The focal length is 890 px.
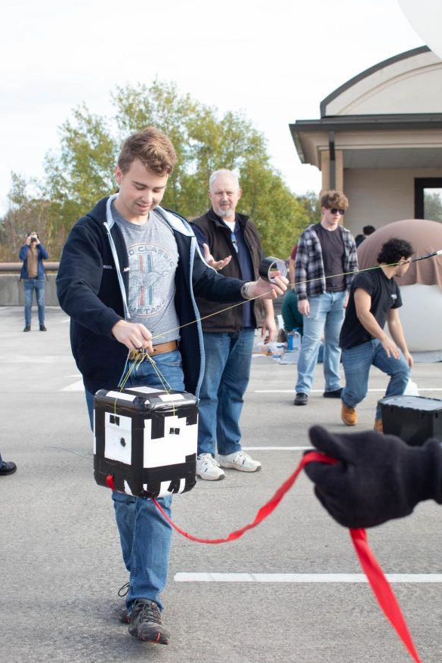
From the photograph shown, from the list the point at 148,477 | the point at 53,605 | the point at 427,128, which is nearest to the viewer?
the point at 148,477

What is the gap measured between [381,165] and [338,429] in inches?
535

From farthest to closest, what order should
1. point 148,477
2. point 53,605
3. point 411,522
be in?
point 411,522 → point 53,605 → point 148,477

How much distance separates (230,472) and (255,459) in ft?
1.38

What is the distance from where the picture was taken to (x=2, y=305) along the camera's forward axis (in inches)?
997

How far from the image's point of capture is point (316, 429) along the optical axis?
1.83 m

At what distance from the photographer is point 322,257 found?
9.34 metres

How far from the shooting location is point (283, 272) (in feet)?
13.8

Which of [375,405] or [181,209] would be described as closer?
[375,405]

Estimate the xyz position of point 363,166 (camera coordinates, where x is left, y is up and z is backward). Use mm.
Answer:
(-3272, 3775, -20701)

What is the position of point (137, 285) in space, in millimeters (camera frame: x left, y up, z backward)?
(358, 197, -3811)

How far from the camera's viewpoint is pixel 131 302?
12.5 ft

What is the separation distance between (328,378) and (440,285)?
11.2 feet

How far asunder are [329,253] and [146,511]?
6.12 m

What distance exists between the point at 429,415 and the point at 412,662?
10.6ft

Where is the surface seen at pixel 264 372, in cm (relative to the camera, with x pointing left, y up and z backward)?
(-58, -55, -1197)

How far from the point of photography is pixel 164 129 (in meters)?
39.3

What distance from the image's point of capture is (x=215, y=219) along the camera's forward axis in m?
6.55

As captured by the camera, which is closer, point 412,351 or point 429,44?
point 429,44

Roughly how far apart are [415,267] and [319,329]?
3.72 meters

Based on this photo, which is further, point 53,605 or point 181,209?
point 181,209

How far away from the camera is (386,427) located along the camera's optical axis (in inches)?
271

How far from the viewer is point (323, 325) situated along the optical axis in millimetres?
9391
